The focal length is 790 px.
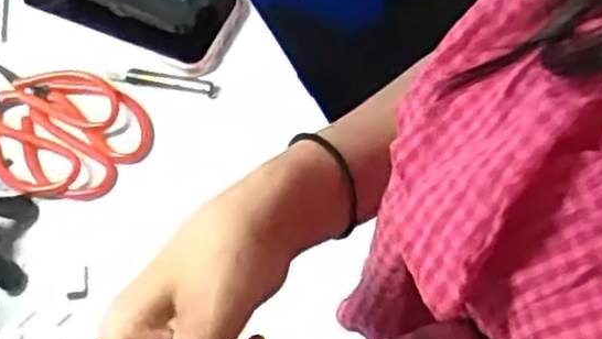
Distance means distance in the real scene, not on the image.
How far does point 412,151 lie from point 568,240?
0.078 metres

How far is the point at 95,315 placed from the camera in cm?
47.5

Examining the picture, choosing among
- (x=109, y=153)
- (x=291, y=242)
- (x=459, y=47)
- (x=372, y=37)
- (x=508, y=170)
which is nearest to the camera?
(x=508, y=170)

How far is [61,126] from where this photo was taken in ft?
1.705

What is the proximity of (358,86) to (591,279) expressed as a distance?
42.31 inches

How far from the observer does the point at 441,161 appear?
1.049 ft

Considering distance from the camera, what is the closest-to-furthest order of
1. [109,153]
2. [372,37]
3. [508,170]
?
[508,170], [109,153], [372,37]

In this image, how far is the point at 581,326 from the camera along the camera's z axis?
0.267m

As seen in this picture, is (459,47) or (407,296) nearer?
(459,47)

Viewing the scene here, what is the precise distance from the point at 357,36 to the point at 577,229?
3.399 feet

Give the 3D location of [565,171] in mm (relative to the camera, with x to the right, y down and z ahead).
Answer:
(90, 1, 269)

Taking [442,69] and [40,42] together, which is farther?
[40,42]

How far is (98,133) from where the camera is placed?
51.7 centimetres

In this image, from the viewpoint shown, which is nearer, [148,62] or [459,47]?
[459,47]

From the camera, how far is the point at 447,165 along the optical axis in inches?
12.47

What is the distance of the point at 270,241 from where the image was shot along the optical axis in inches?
13.45

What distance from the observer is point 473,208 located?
278mm

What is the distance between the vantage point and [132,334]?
316mm

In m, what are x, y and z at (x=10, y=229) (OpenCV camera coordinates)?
(-0.180, 0.037, 0.496)

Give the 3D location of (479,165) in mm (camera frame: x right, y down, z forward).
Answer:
(62, -1, 277)

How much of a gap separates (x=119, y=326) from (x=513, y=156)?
0.541ft

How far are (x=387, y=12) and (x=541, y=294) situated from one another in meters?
1.053

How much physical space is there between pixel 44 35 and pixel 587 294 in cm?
41.8
